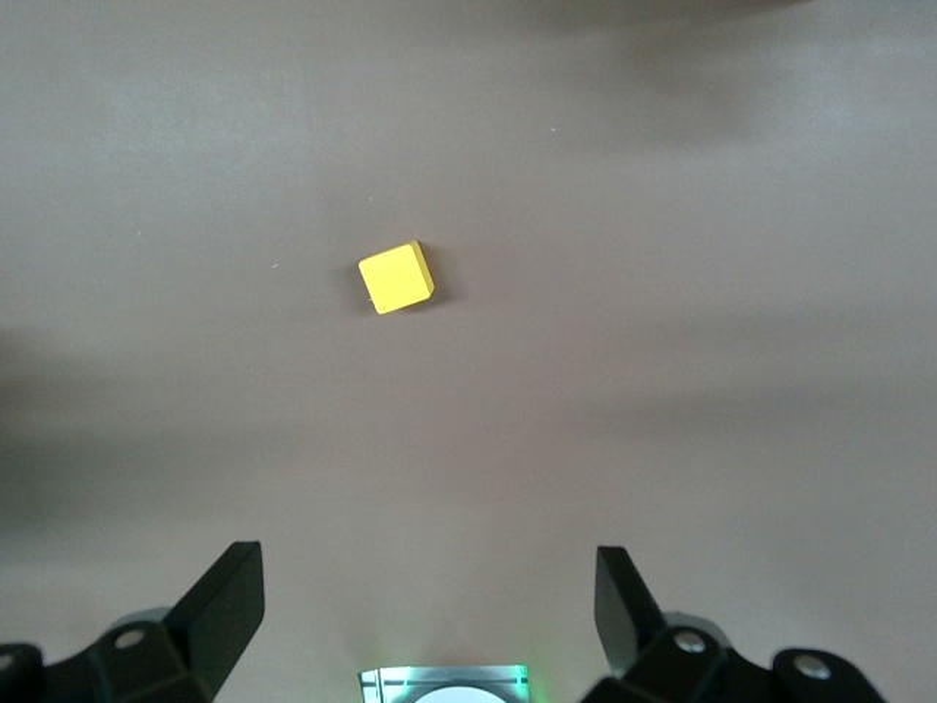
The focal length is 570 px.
Please check if the yellow block's width goes beyond 130 mm. Return JSON.
Answer: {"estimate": false}
From this vantage point, how far off is the yellow block? [millimetres] Return JSON.
Answer: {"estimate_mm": 490}
